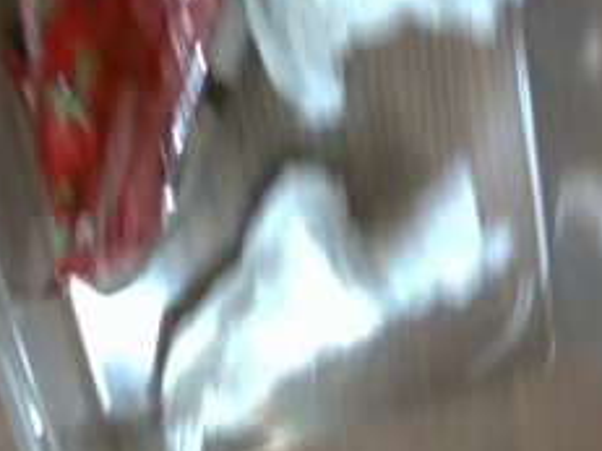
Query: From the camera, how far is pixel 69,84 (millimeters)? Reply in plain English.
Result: The z-distance from the camera to pixel 69,84 is 197 mm.
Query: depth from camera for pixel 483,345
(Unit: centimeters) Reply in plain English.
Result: From the viewpoint of this photo, pixel 483,345 is 30.4 cm away.
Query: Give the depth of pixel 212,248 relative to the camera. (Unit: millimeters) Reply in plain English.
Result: Along the camera's viewing axis, pixel 212,248 is 266 mm out.
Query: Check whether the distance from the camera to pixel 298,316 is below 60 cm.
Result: Yes.
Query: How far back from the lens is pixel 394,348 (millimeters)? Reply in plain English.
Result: Looking through the camera, pixel 394,348 is about 294 mm away.
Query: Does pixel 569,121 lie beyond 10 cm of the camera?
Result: Yes.
